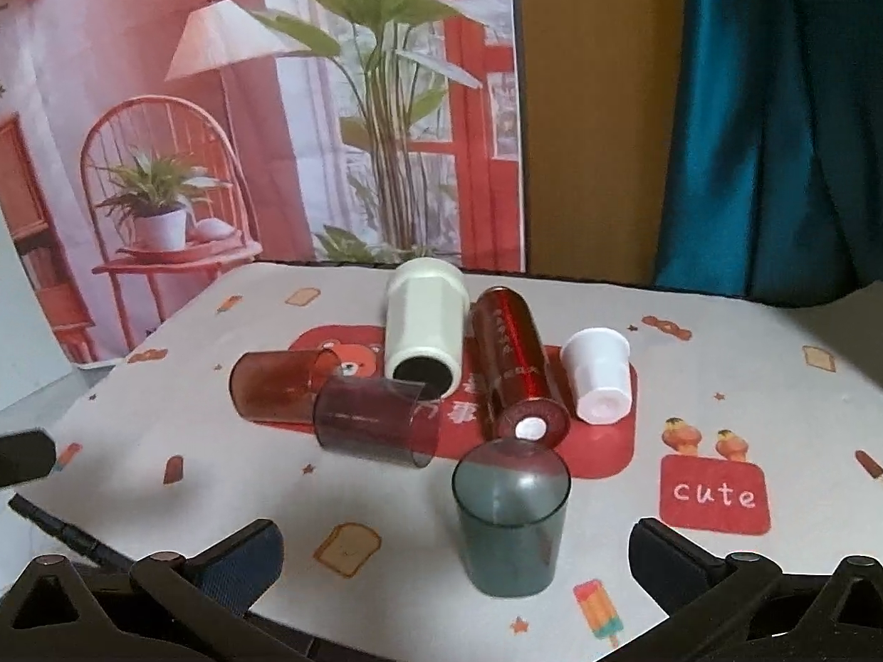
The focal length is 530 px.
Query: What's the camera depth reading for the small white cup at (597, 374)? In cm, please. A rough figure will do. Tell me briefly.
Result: 44 cm or so.
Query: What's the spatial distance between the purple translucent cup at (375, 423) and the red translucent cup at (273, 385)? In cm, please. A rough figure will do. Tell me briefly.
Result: Best guess: 11 cm.
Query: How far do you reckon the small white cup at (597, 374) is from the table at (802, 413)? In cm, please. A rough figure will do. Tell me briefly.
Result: I'd say 22 cm.
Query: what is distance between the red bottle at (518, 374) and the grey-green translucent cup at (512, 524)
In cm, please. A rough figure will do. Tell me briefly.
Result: Best guess: 17 cm.
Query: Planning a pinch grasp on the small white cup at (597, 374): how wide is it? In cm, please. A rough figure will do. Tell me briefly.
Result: It's about 6 cm across.
